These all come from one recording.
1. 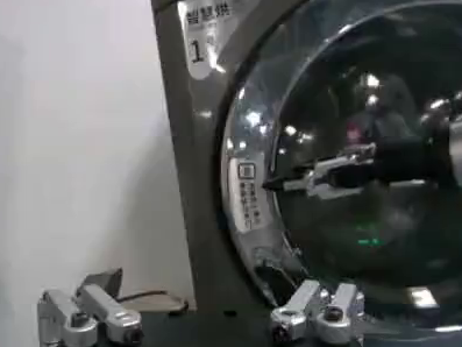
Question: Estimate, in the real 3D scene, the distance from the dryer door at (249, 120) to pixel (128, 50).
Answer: approximately 95.6 cm

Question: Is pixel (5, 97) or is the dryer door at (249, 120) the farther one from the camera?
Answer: pixel (5, 97)

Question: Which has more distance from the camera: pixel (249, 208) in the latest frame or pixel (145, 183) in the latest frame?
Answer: pixel (145, 183) in the latest frame

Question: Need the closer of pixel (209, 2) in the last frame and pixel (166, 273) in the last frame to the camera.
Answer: pixel (209, 2) in the last frame

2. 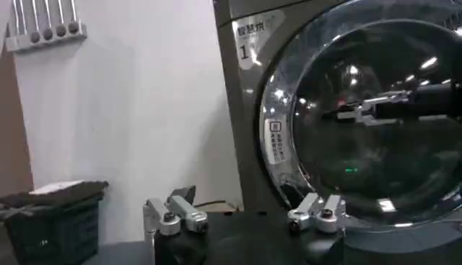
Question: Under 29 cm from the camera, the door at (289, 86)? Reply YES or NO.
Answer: NO

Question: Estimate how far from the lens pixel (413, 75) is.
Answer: approximately 48.7 cm

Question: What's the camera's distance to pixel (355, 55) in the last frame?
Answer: approximately 50.6 cm

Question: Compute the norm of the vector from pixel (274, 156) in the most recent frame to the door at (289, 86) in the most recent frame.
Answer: approximately 15.6 cm

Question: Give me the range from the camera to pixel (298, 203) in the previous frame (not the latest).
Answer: approximately 54.6 cm

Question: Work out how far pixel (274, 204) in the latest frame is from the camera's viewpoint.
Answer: approximately 56.2 cm

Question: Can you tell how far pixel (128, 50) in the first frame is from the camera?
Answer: approximately 133.0 cm

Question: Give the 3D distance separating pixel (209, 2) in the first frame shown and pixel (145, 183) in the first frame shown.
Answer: approximately 88.7 cm

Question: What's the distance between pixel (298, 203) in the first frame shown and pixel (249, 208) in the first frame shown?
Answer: approximately 6.8 cm

